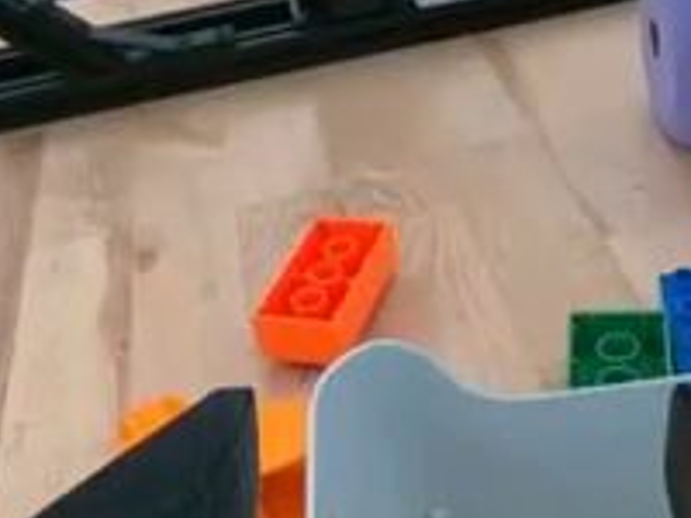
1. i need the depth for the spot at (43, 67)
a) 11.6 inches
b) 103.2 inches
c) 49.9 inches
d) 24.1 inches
d
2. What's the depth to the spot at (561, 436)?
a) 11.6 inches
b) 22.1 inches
a
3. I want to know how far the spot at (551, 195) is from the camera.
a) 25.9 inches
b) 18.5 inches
b
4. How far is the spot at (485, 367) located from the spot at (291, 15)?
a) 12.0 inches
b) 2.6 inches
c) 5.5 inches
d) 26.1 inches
a
